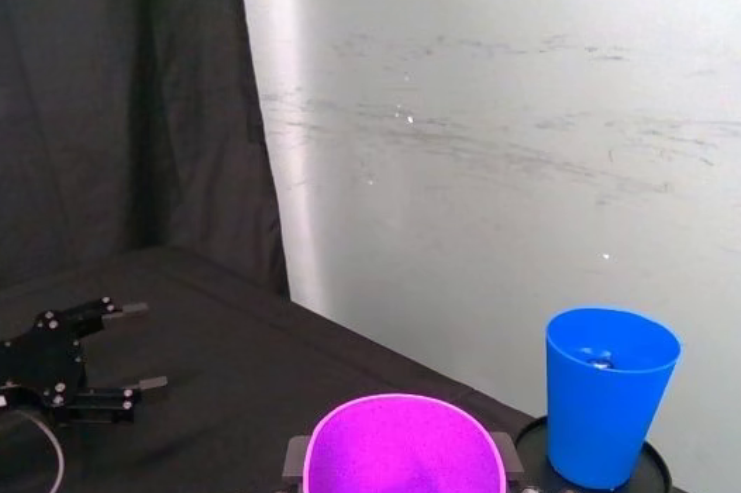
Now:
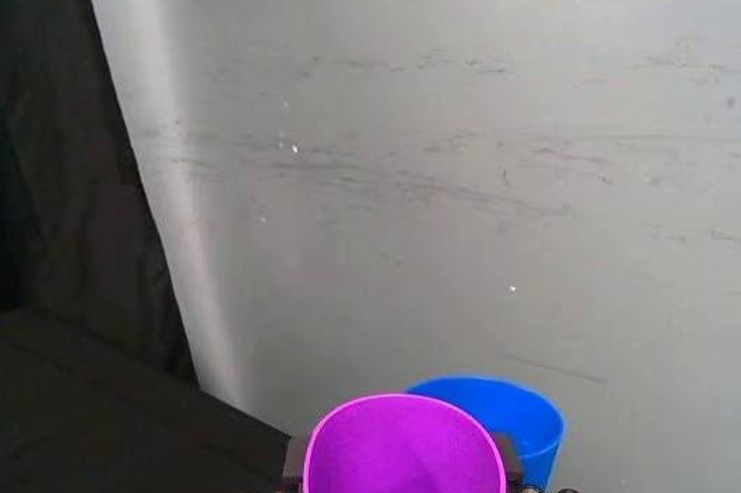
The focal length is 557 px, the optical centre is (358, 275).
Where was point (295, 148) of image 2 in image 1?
[410, 118]
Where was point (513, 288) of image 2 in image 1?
[606, 255]
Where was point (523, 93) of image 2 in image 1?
[636, 79]
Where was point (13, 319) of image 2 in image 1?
[157, 253]
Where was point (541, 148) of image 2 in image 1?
[648, 130]
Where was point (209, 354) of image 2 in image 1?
[303, 302]
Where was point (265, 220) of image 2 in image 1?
[373, 182]
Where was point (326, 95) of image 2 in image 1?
[446, 71]
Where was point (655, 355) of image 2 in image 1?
[736, 323]
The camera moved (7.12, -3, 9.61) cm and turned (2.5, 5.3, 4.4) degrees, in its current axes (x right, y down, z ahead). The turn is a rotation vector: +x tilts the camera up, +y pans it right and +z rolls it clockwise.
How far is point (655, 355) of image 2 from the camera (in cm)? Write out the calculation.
Same point in image 1: (736, 323)
Lens distortion: small
Corrected for the turn = (736, 323) rotated by (-2.5, -5.3, -4.4) degrees = (669, 318)
Parallax in y = 318 - 355 = -37 px
Pixels from centre = 318 - 275 = 43 px
Depth = (focal length * move down - pixels from centre * move ahead) / parallax = (557 * (-3) - 43 * 9.61) / (-37) = (-1671 - 413.23) / (-37) = -2084.23 / (-37) = 56.3 cm
